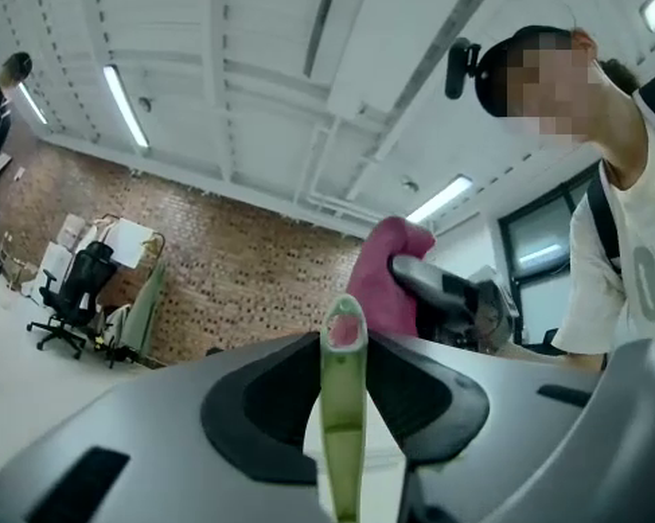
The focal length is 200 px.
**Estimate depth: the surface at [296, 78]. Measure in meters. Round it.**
1.39 meters.

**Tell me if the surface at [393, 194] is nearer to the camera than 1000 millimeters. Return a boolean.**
False

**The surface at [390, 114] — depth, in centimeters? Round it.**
157 centimeters.

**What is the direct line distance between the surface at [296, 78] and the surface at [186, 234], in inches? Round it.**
91 inches.

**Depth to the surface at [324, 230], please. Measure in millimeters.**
3020 millimeters.

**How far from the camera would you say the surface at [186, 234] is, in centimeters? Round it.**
242 centimeters.

